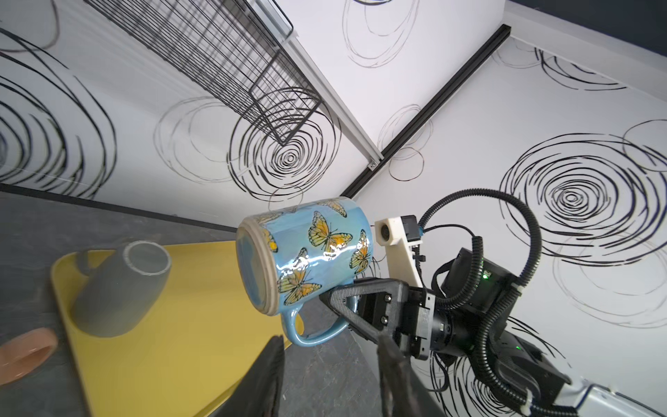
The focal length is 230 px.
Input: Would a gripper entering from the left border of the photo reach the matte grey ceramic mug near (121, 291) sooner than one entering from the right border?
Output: Yes.
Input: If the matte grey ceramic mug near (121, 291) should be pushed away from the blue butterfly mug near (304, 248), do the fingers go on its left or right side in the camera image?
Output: Right.
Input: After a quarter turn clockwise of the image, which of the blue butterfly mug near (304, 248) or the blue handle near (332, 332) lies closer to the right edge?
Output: The blue butterfly mug.
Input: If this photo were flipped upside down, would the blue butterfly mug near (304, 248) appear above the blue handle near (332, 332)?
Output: No.
